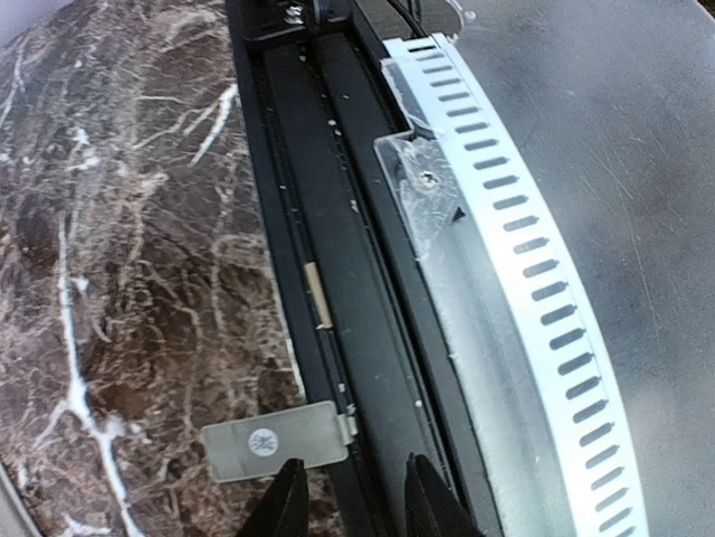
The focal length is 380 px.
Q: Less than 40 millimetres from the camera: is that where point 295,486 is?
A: Nope
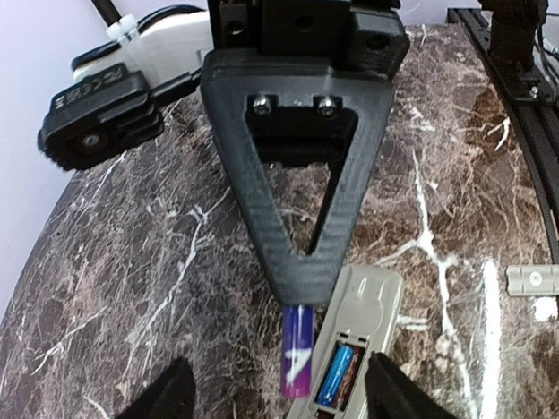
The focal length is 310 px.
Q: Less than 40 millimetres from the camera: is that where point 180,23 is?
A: Nope
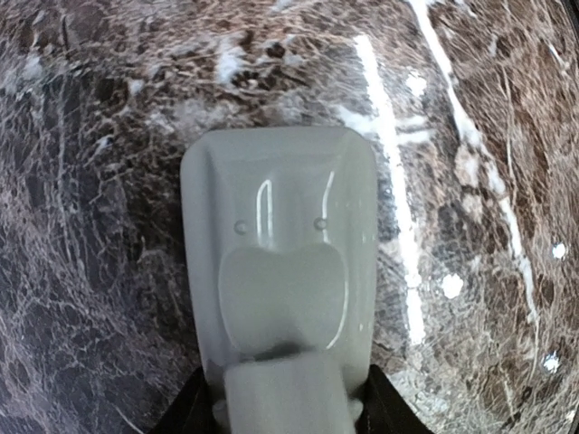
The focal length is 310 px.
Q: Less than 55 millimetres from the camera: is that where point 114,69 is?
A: Nope
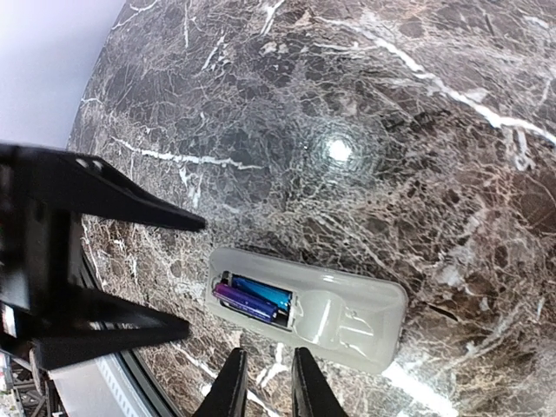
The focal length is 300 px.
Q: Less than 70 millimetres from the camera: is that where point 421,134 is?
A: Nope
